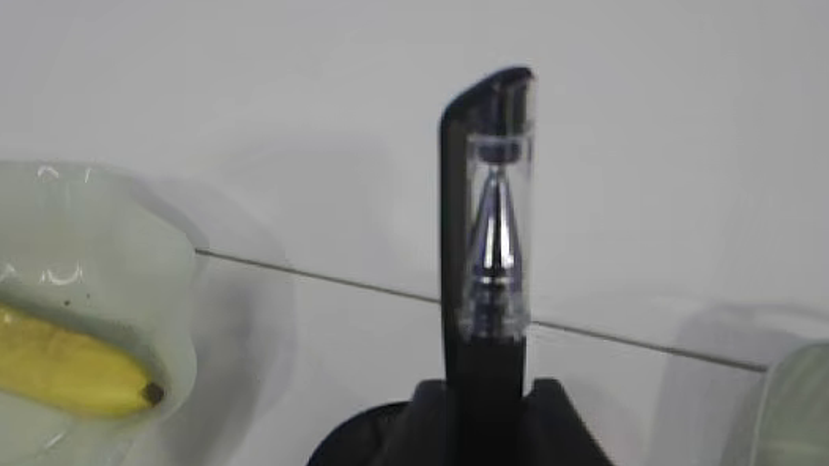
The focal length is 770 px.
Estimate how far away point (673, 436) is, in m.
0.416
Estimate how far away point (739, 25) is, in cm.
58.1
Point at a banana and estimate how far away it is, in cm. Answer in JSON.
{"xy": [62, 361], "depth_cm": 37.4}
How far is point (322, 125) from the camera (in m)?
0.517
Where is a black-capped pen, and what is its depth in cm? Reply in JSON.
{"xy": [489, 241], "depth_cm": 10.5}
